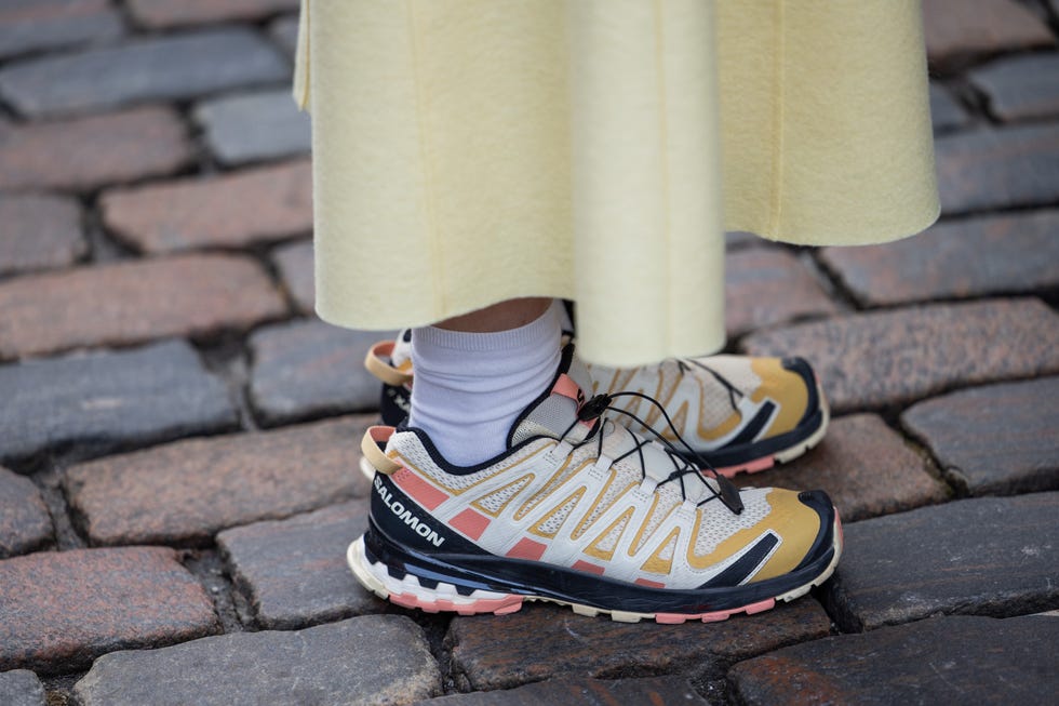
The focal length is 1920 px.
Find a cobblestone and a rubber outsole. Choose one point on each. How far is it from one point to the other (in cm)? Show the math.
Cobblestone: at (612, 644), depth ≈ 109.1 cm
Rubber outsole: at (514, 603), depth ≈ 111.9 cm
Gap across the image ≈ 5.9 cm
Depth gap = 111.9 − 109.1 = 2.8 cm
Straight-line distance = √(gap across the image² + depth gap²) = √(5.9² + 2.8²) = 6.5 cm
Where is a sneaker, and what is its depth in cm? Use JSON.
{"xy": [585, 523], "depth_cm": 110.5}
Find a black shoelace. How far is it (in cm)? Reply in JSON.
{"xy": [675, 454], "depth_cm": 114.6}
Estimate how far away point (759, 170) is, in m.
1.069
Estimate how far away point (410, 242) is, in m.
0.974
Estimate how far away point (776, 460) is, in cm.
124.4
